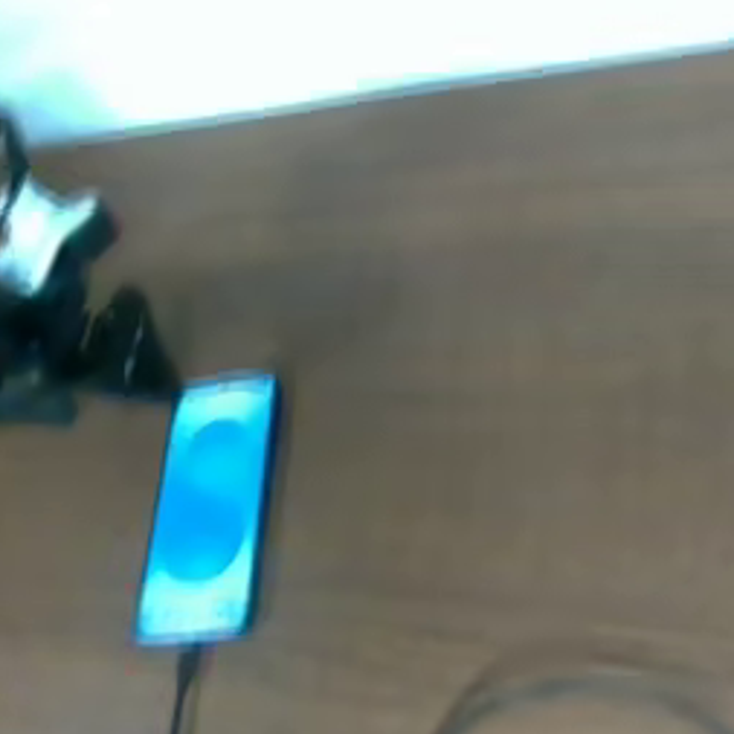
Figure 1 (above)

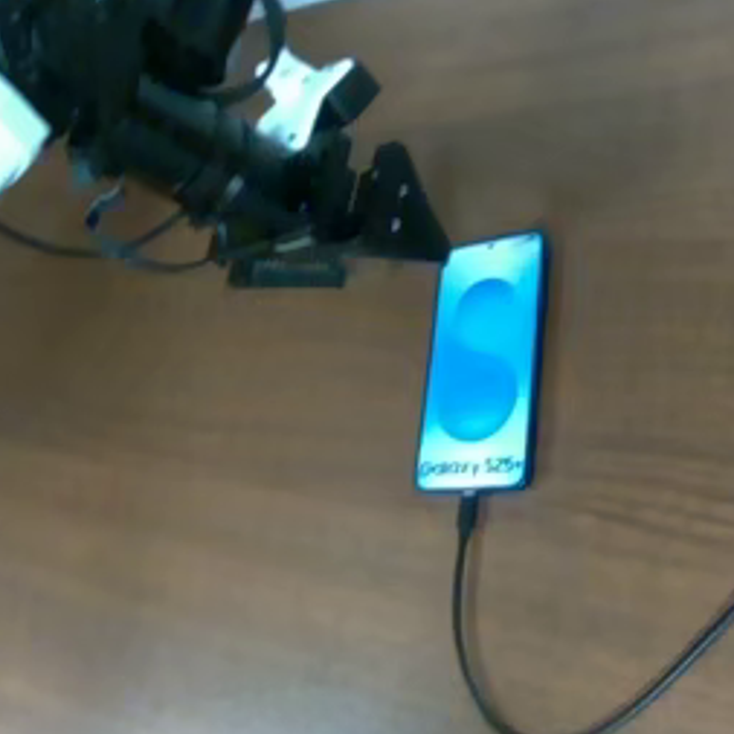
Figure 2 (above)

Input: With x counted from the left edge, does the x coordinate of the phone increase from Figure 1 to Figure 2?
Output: yes
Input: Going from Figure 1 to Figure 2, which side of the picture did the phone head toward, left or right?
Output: right
